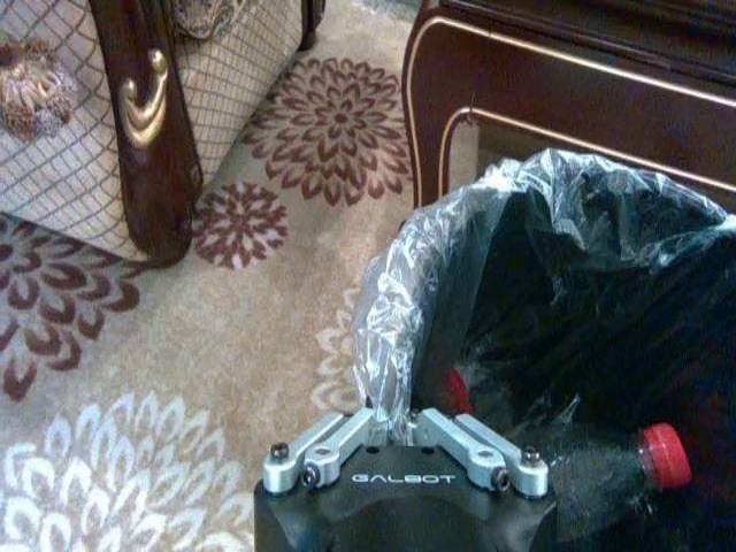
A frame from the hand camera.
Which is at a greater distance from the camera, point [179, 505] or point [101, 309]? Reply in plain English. Comparing point [101, 309] and point [179, 505], the more distant object is point [101, 309].
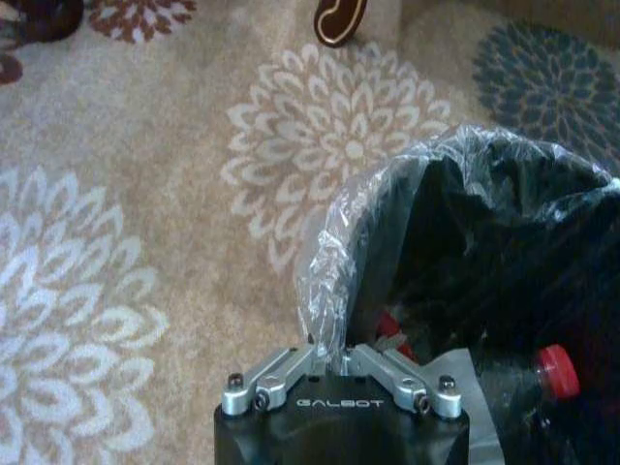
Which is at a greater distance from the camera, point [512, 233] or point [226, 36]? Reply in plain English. Comparing point [226, 36] and point [512, 233], the more distant object is point [226, 36].
